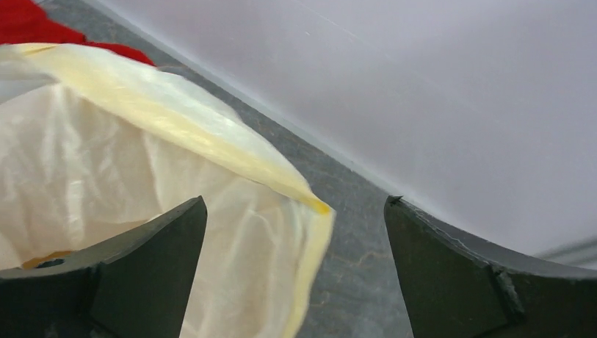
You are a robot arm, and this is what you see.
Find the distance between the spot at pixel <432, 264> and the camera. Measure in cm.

9.8

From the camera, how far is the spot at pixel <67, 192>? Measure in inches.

9.2

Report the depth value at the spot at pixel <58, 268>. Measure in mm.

68

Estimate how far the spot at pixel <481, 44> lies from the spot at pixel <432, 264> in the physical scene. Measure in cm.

41.4

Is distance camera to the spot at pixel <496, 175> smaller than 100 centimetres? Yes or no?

yes

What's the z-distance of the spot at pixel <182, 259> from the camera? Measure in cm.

11.7

